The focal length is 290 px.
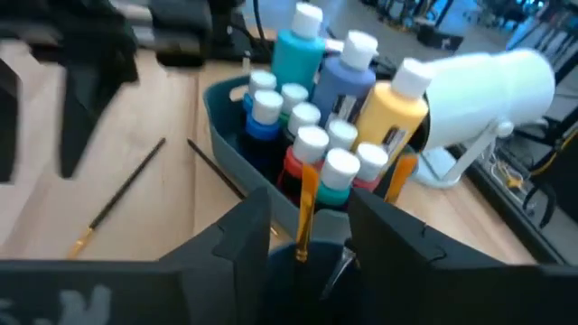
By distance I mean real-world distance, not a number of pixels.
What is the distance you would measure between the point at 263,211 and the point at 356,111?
20.7 centimetres

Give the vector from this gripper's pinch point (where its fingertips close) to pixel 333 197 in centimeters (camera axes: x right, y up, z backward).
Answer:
(2.6, -0.7, -11.7)

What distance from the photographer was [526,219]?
36.5 cm

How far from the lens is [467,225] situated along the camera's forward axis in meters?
0.356

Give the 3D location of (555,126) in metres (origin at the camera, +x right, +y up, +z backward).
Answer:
(2.245, 0.315, -2.410)

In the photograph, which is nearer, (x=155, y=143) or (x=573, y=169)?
(x=155, y=143)

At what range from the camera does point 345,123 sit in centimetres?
26.2

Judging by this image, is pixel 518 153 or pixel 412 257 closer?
pixel 412 257

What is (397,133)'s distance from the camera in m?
0.243

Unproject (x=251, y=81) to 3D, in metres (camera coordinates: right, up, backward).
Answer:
(-0.034, 0.081, -0.284)

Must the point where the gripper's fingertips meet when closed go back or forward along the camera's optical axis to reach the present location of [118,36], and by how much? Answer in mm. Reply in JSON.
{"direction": "forward", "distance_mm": 48}

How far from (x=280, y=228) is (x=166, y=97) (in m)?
0.243

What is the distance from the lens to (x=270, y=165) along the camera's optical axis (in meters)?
0.287

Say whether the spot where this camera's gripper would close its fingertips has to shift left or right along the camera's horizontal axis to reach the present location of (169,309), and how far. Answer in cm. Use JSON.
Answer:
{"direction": "left", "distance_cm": 2.4}

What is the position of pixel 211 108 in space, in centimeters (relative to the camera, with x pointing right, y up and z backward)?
(-7.7, 5.7, -30.1)

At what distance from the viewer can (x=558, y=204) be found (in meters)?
1.976

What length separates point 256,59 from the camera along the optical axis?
1.688 ft

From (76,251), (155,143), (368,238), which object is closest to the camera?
(368,238)

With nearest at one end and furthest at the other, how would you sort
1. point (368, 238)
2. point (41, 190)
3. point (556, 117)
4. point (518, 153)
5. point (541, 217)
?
point (368, 238)
point (41, 190)
point (541, 217)
point (518, 153)
point (556, 117)

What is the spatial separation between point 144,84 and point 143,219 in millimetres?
225

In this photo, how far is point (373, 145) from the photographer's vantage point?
0.810 feet

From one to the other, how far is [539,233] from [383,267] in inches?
15.79

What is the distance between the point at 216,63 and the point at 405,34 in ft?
13.912

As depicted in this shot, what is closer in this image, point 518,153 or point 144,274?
point 144,274

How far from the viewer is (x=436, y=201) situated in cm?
37.3

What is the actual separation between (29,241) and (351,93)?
0.286 meters

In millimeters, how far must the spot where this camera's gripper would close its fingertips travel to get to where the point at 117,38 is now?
143
